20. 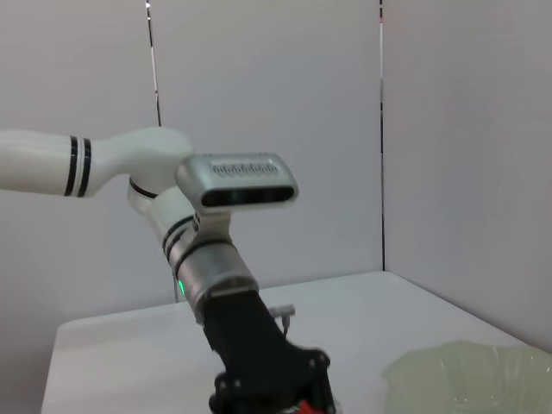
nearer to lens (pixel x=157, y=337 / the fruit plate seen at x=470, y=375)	The fruit plate seen at x=470, y=375
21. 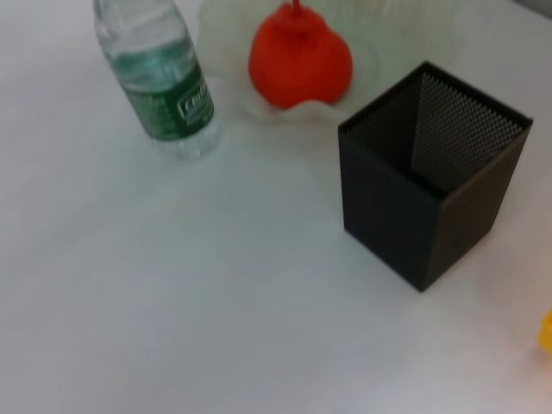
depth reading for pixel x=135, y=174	43 cm
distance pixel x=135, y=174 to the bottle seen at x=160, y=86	9 cm
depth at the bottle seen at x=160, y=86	36 cm
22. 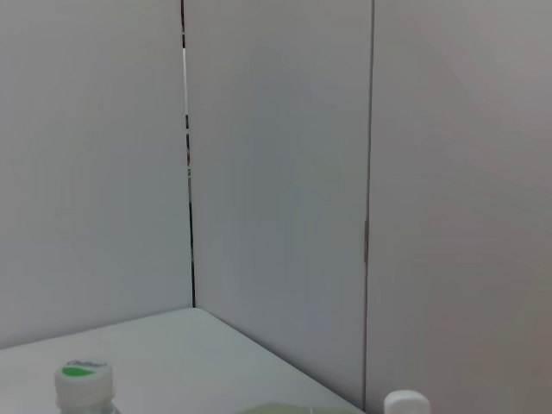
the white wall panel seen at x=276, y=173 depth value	68 cm
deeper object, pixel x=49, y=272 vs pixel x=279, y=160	Pixel x=49, y=272
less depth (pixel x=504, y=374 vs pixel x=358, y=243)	Pixel x=504, y=374
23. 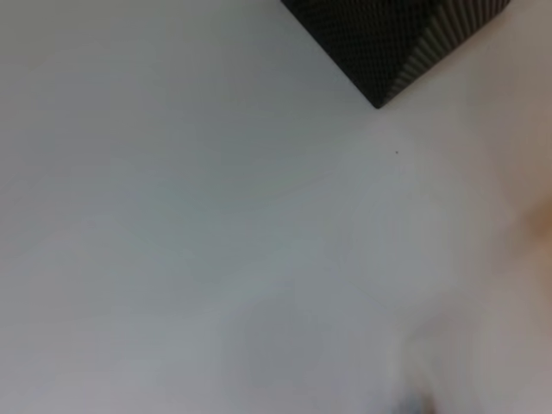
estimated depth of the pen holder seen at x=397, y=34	16 cm
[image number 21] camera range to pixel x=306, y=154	41 cm
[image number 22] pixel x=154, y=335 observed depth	79 cm
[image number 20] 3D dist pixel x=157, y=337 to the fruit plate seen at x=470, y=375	43 cm
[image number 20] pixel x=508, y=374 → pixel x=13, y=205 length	71 cm
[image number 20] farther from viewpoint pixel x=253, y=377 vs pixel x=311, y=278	Pixel x=311, y=278
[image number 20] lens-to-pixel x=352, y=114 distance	95 cm
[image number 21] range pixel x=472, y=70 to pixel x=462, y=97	17 cm
